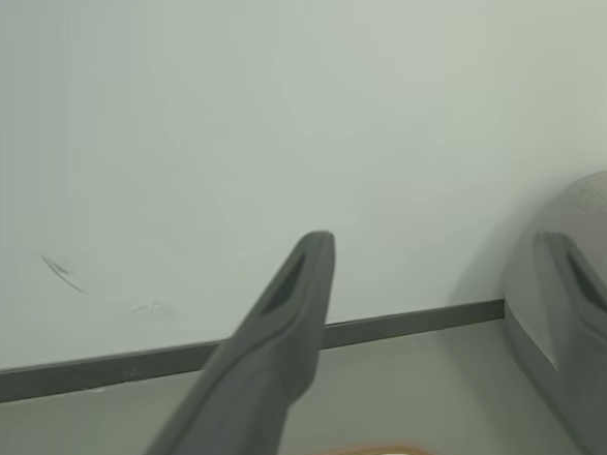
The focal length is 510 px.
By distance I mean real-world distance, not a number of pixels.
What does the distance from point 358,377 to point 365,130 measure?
13.84 inches

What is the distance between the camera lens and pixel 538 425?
2.192 feet

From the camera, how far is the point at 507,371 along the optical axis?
73.9 centimetres

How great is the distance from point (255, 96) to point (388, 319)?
40.6cm

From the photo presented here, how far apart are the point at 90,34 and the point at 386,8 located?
9.72 inches

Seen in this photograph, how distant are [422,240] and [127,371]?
0.386 meters

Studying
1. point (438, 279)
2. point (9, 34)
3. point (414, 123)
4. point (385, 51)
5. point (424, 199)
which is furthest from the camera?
point (438, 279)

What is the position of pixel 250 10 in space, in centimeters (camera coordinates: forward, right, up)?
(44.7, -4.6, 18.7)

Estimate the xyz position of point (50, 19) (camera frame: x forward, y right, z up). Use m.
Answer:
(0.429, -0.190, 0.160)

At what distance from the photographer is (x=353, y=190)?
0.598m

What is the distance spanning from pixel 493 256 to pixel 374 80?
36.7 cm

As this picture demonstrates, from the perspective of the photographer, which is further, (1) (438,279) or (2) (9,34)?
(1) (438,279)

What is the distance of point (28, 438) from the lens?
0.625 meters

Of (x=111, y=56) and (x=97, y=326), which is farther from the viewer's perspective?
(x=97, y=326)

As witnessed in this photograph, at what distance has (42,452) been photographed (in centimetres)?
61.4

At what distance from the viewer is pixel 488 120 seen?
57.2 cm

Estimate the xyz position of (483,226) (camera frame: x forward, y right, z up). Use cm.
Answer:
(68.7, 24.8, -0.2)

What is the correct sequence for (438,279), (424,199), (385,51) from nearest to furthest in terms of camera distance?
(385,51), (424,199), (438,279)

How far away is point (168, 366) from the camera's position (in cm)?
69.7

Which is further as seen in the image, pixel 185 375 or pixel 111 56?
pixel 185 375

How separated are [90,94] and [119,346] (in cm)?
31.7

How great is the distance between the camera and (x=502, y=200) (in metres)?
0.662

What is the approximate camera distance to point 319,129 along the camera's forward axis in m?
0.536
